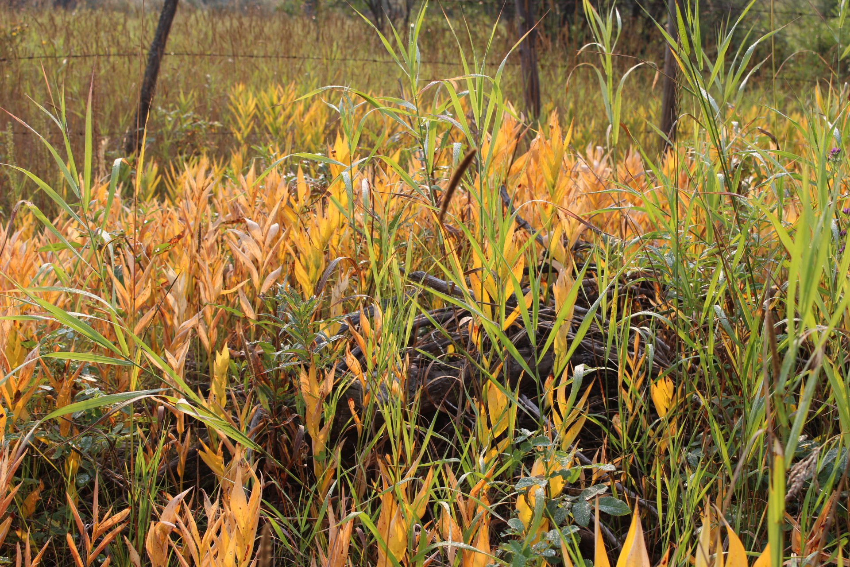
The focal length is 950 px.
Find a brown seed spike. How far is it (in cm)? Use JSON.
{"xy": [455, 182], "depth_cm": 197.6}
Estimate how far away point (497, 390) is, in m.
2.53
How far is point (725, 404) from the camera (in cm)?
260.7
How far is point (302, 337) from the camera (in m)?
2.68
